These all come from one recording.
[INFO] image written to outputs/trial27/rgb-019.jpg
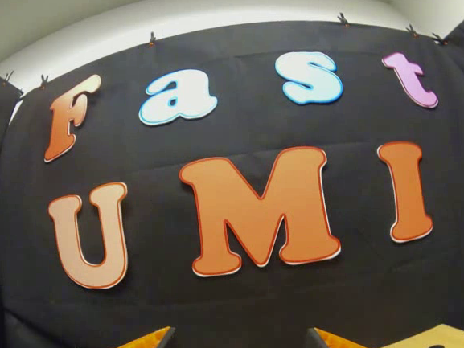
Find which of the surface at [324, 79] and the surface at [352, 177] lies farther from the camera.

surface at [324, 79]

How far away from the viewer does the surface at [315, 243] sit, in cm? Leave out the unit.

61.3

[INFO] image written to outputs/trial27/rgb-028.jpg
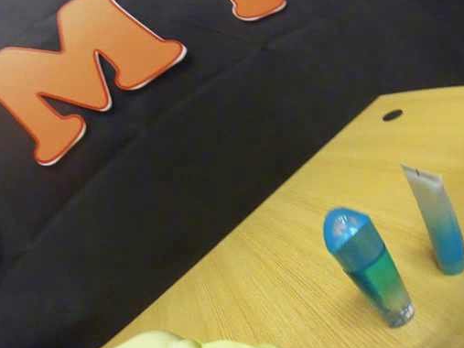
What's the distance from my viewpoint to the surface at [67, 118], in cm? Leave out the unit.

52.1

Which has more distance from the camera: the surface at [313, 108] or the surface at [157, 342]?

surface at [313, 108]

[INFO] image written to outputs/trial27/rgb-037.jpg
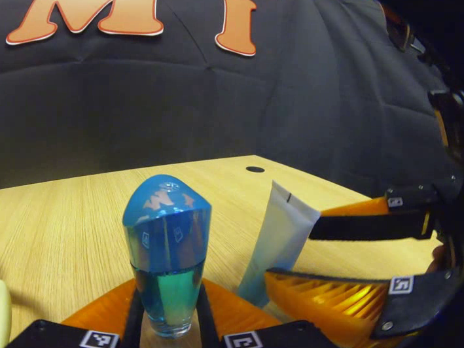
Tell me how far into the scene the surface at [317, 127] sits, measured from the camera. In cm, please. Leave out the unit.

96.5

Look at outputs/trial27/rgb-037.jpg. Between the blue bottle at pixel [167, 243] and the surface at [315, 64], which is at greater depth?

surface at [315, 64]

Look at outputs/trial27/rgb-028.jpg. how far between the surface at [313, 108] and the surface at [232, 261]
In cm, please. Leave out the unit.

46.0

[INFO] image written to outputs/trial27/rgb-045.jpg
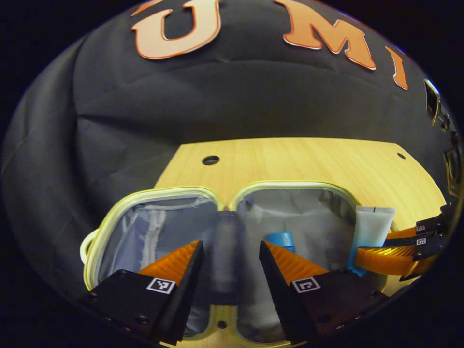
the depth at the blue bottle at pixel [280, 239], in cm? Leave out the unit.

20.4

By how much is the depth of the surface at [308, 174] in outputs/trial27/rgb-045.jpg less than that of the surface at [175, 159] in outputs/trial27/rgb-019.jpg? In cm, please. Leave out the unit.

32.7

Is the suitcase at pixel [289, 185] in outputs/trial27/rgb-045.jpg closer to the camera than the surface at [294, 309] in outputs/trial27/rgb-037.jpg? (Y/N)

N.

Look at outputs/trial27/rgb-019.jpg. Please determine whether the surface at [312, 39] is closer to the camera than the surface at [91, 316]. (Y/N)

N.

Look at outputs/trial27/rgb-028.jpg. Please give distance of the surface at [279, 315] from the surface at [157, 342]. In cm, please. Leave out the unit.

18.3

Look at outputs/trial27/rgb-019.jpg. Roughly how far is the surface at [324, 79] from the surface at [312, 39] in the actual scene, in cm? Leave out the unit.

22.4

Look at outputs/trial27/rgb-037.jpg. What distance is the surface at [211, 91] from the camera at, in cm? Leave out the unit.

54.3

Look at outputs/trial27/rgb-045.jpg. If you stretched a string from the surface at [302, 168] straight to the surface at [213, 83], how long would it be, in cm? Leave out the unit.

38.3

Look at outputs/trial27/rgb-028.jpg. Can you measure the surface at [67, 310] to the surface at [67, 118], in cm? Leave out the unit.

51.6

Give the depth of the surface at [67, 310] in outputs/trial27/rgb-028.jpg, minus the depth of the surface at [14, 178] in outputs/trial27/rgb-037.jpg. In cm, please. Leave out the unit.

26.7

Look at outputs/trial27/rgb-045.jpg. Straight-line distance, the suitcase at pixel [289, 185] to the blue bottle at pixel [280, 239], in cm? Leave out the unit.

10.8

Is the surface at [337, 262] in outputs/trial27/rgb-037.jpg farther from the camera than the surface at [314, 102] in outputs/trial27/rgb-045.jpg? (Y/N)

N.

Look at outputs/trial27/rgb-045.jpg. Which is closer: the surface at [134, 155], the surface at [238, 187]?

surface at [238, 187]

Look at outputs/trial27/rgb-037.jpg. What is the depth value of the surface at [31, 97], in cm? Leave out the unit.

26.4

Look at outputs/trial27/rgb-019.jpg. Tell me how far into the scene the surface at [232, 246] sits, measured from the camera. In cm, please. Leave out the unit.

63.3

